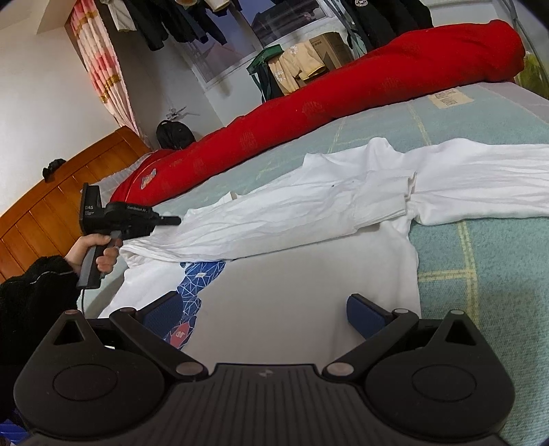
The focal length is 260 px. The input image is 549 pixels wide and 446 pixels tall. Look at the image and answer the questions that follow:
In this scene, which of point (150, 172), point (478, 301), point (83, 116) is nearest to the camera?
point (478, 301)

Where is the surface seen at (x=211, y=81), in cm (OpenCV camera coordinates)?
(-57.0, -159.0, 222.8)

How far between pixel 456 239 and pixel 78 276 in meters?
0.478

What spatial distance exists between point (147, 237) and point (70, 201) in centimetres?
119.1

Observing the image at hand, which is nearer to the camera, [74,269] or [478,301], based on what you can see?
[478,301]

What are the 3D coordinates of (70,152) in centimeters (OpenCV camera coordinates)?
(-127.3, -54.5, 122.6)

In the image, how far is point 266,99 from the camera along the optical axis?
5.349 ft

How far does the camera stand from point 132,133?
1540 millimetres

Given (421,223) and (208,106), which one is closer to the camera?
(421,223)

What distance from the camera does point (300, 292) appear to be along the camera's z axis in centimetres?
16.7

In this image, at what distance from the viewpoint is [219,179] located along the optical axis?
65.5cm

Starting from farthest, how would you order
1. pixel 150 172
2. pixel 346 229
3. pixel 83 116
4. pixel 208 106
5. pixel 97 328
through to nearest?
pixel 208 106
pixel 83 116
pixel 150 172
pixel 346 229
pixel 97 328

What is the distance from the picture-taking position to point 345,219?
0.203m

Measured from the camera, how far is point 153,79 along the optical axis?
1814 mm

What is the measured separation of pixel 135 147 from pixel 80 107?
1.821 ft

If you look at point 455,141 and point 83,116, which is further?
point 83,116

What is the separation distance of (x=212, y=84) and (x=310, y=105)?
223.0cm

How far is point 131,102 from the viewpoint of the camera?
162.0 cm

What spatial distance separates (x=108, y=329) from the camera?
2.82 inches

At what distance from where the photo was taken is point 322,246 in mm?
194

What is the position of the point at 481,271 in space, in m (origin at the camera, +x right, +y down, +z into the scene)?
(0.122, 0.020, 0.105)

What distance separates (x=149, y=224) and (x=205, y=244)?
0.163 meters

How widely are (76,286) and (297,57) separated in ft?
5.401
